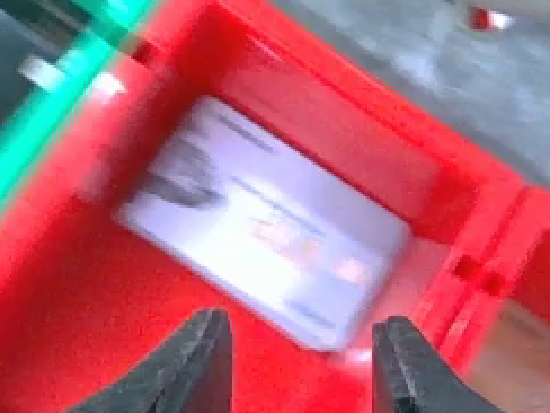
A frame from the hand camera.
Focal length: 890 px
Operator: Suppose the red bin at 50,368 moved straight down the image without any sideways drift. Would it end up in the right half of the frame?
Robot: no
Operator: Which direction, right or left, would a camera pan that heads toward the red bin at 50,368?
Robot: left
